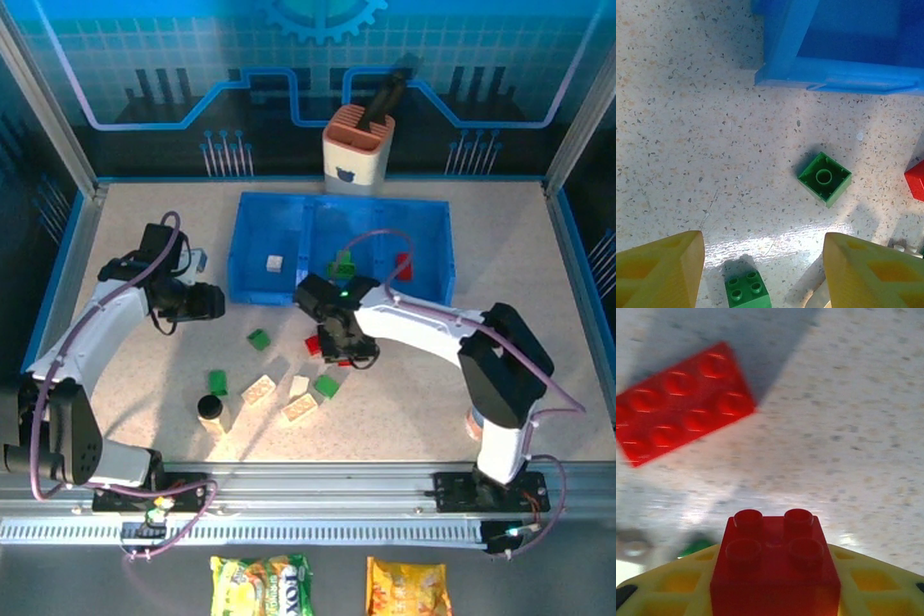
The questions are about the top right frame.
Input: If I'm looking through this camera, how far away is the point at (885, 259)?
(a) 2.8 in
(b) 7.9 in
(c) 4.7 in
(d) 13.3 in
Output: (a) 2.8 in
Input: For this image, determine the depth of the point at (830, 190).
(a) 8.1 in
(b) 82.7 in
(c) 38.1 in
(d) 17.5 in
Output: (a) 8.1 in
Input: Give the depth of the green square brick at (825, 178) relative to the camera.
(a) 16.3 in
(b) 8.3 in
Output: (b) 8.3 in
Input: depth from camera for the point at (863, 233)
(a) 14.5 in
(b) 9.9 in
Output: (b) 9.9 in
